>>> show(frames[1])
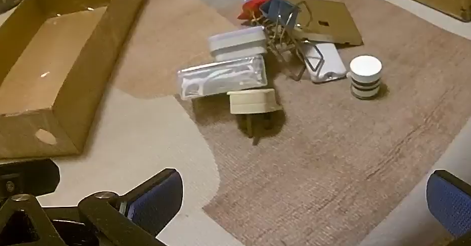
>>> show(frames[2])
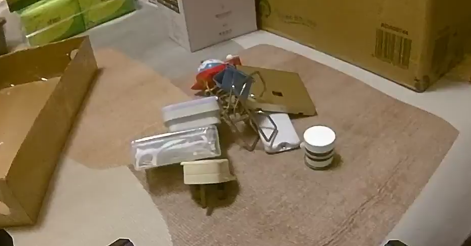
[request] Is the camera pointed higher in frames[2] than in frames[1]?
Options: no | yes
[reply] yes
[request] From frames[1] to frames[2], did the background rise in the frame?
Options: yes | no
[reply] no
